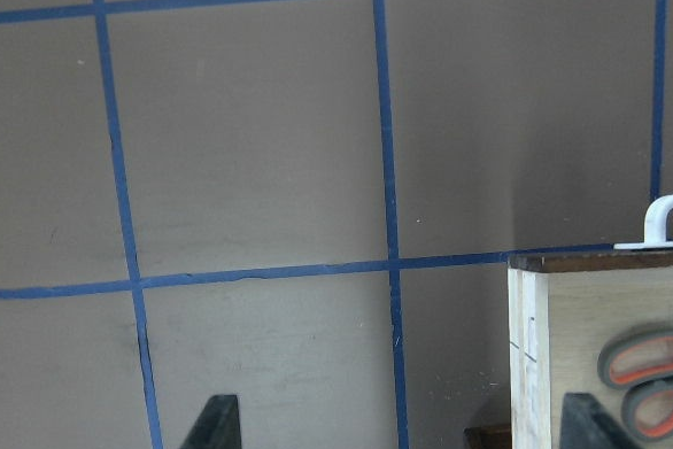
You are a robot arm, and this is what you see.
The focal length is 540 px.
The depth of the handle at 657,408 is 39 cm.
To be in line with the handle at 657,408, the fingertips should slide 20 cm to the right.
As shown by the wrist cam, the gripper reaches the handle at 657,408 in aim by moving down.
